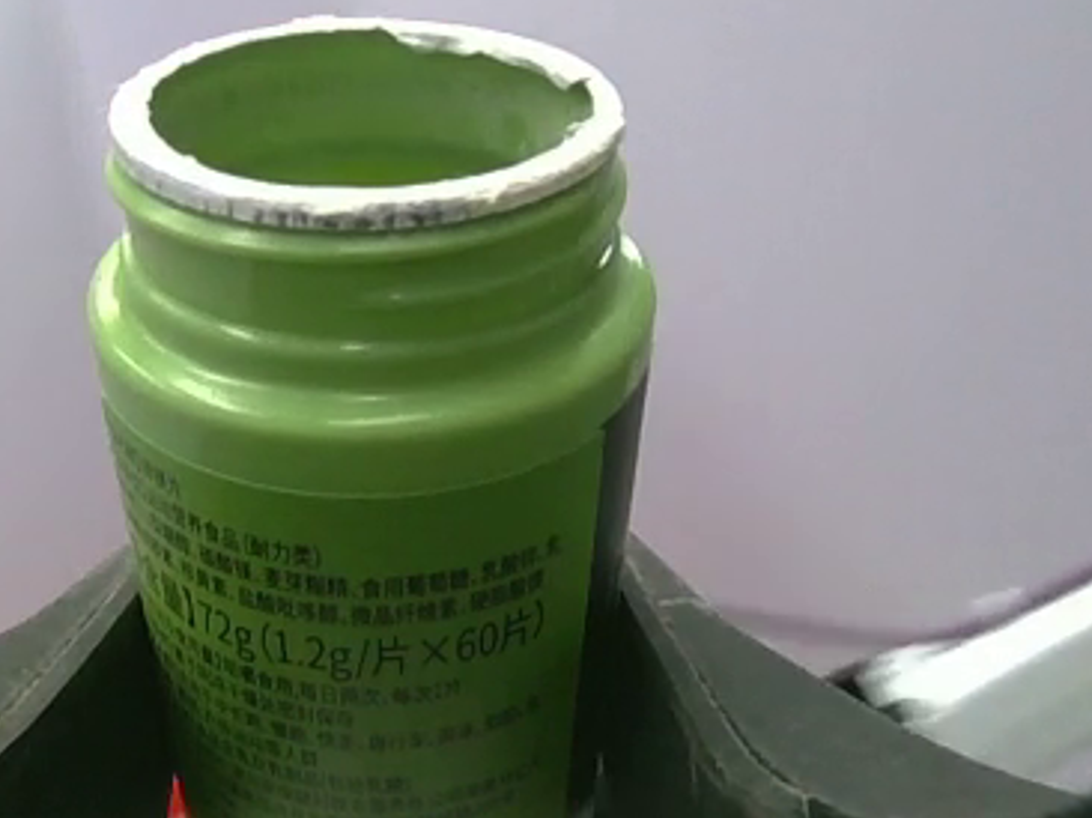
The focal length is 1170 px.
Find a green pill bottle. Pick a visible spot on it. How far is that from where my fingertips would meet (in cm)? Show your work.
Where the fingertips would meet: pixel (393, 562), depth ~ 14.9 cm
Green pill bottle: pixel (371, 297), depth ~ 8.1 cm
Ahead = object depth - fingertip depth = 8.1 - 14.9 = -6.8 cm
Right of the fingertips ~ 0.1 cm
Down from the fingertips ~ -2.7 cm
Total distance = sqrt(ahead**2 + right**2 + down**2) = sqrt((-6.8)**2 + 0.1**2 + (-2.7)**2) = 7.3 cm
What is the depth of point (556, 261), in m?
0.086
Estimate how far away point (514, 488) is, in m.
0.090
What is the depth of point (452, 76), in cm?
10.8
